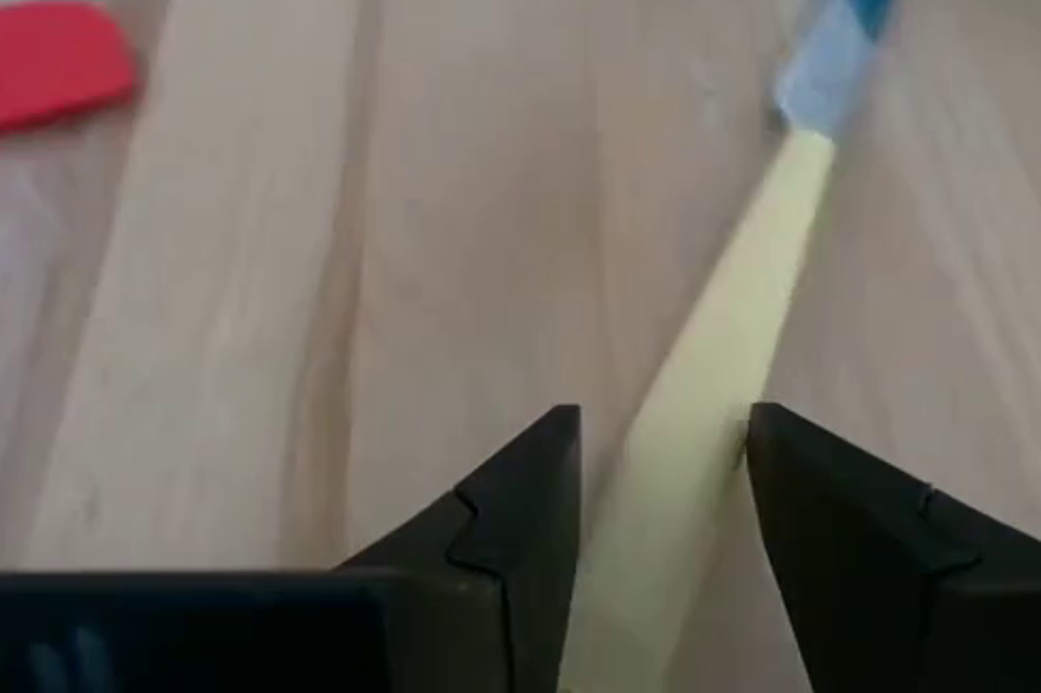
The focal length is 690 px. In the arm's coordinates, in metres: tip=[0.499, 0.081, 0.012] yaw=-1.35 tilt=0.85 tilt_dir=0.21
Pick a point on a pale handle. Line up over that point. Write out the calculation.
Pale handle: at (705, 406)
Where the gripper would land: (658, 445)
Offset right in the picture: about 0.008 m
Offset up in the picture: about 0.006 m
Picture right, in the arm's axes = (cos(yaw), sin(yaw)) = (cos(-1.35), sin(-1.35)) = (0.219, -0.976)
Picture up, in the arm's axes = (-sin(yaw), cos(yaw)) = (0.976, 0.219)
Move = offset right * picture right + offset up * picture up = 0.008 * (0.219, -0.976) + 0.006 * (0.976, 0.219) = (0.008, -0.006) m
Goal = tip + move = (0.499, 0.081) + (0.008, -0.006) = (0.507, 0.075) m
Length of the move = sqrt(0.008^2 + (-0.006)^2) = 0.010 m
Already lined up (within 0.02 m)? 0.010 < 0.02, so yes
